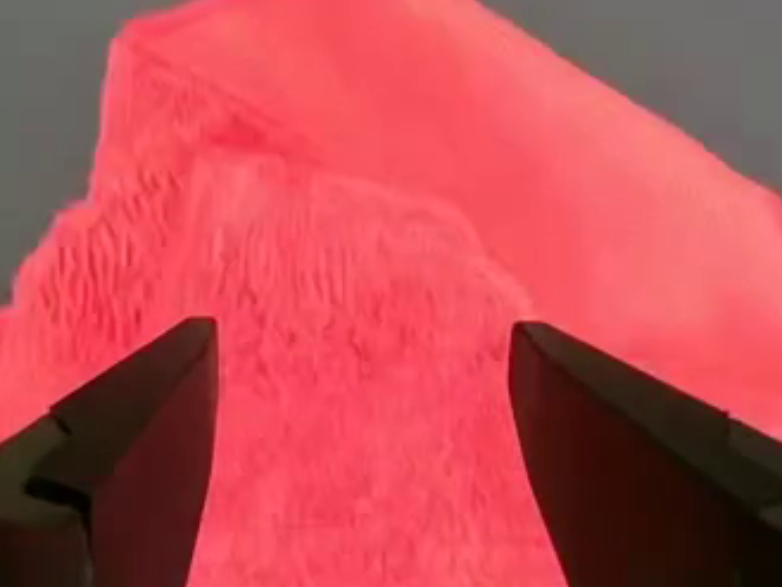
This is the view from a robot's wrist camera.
From the fingertips, the distance to the fleecy pink fabric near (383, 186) comes to 86 millimeters.
